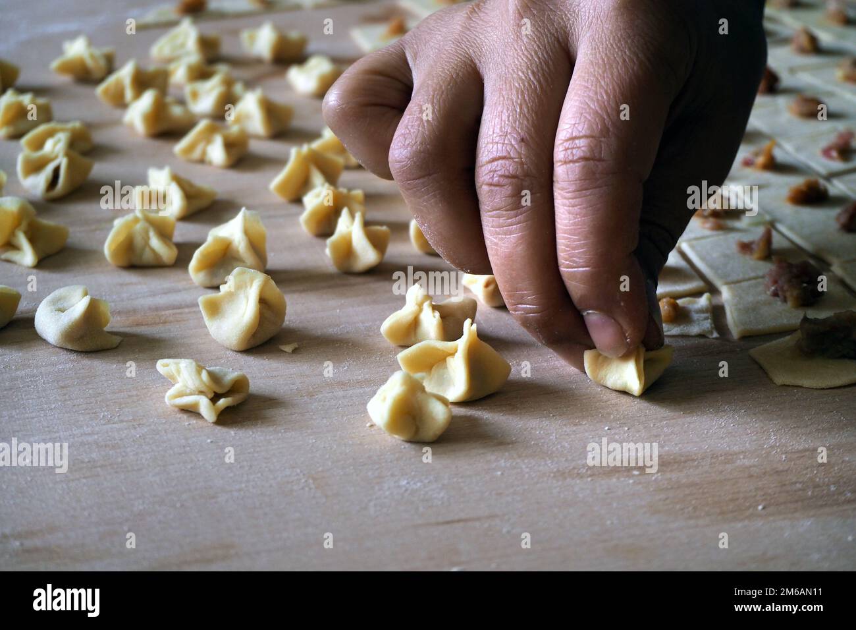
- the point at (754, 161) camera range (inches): 14.1
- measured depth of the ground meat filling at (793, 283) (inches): 11.9
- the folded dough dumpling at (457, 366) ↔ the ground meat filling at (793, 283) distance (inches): 3.3
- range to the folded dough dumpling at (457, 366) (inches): 11.0
